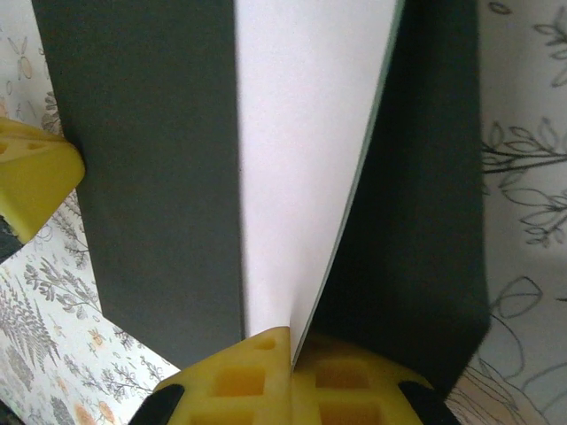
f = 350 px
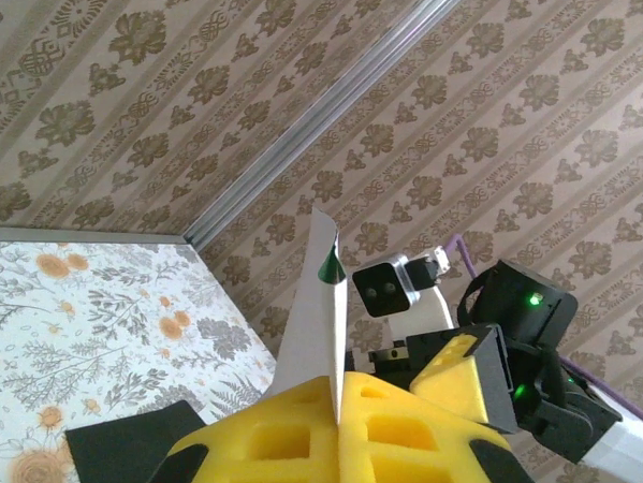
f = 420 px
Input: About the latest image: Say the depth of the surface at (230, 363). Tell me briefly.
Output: Maybe 69.8 centimeters.
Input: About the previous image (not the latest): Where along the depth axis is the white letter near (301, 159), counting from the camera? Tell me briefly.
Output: The white letter near (301, 159) sits about 8.5 centimeters away.
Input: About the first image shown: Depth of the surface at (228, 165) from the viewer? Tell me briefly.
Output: Depth: 10.0 centimeters.
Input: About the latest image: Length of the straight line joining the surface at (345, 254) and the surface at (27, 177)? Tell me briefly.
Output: approx 53.8 centimeters
